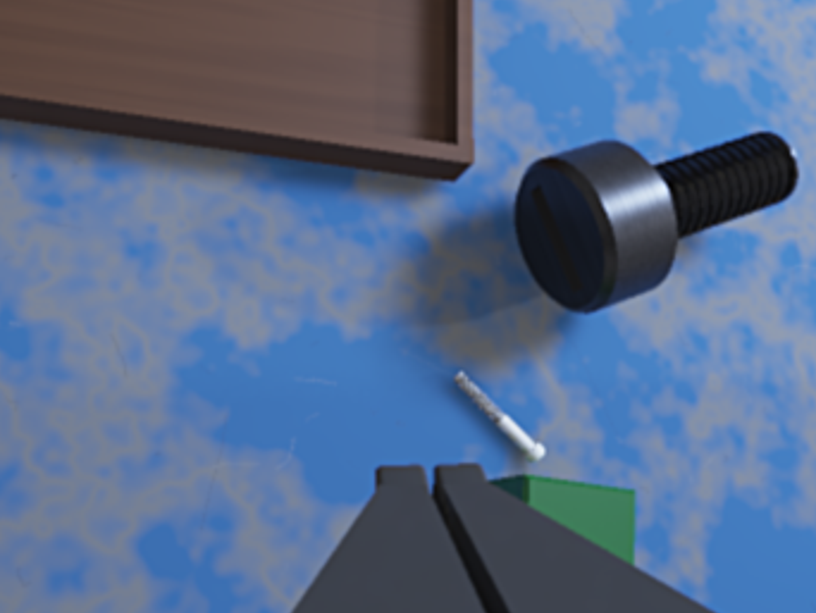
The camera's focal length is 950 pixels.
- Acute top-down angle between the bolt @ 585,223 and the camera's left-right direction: 23°
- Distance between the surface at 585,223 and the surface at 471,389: 4.7 cm
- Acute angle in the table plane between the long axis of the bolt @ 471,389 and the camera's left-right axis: 42°
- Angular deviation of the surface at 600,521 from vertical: 90°
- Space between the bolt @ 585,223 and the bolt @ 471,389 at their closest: 2.8 cm
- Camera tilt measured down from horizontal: 66°
